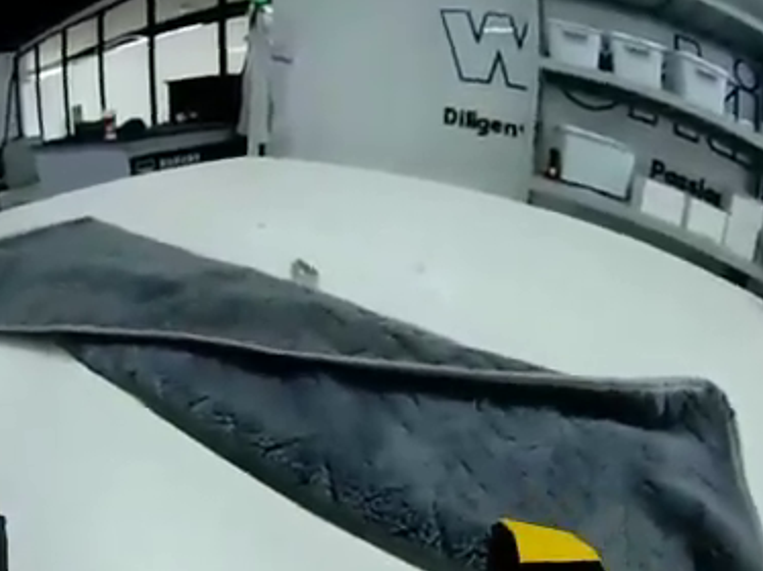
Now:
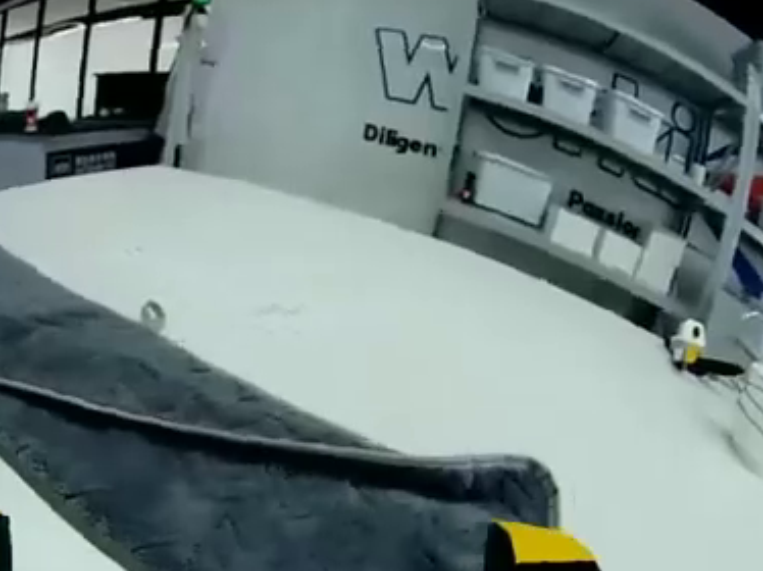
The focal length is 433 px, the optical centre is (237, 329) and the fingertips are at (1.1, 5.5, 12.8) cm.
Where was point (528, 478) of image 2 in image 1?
[707, 402]
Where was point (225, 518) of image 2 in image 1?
[454, 459]
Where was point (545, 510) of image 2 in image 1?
[726, 436]
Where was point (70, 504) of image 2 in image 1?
[272, 456]
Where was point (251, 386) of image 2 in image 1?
[433, 331]
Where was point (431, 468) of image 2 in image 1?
[630, 391]
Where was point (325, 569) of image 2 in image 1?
[563, 503]
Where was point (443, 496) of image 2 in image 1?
[641, 424]
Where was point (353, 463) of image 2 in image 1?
[563, 392]
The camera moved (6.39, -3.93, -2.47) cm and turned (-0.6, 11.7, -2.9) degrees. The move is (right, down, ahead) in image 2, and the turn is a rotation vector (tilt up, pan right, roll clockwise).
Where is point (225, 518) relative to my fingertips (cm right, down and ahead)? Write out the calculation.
Same point in image 1: (454, 459)
Lens distortion: too large to triangulate
Depth by eye ≈ 21.2 cm
Right of the camera ≈ -0.6 cm
Down from the camera ≈ 10.0 cm
Offset = (right, down, depth) − fingertips = (-0.6, 10.0, 21.2) − (1.1, 5.5, 12.8) = (-1.7, 4.5, 8.4) cm
Is that point where the fingertips would close? no
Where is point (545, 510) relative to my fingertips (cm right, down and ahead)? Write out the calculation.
Same point in image 1: (726, 436)
Lens distortion: too large to triangulate
Depth by eye ≈ 20.1 cm
Right of the camera ≈ 19.1 cm
Down from the camera ≈ 11.3 cm
Offset = (right, down, depth) − fingertips = (19.1, 11.3, 20.1) − (1.1, 5.5, 12.8) = (18.0, 5.8, 7.3) cm
Is that point where the fingertips would close? no
